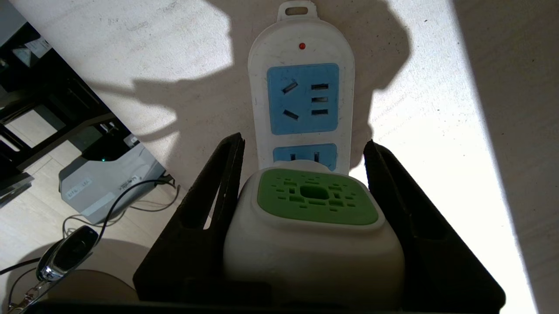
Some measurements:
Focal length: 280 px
Between the point at (377,174) and the power strip seen at (301,93), the more distant from the lens is the power strip seen at (301,93).
Between the point at (295,47) and the point at (262,242), the one that lies farther from the camera is the point at (295,47).
The point at (259,107) lies at roughly 0.146 meters from the camera.
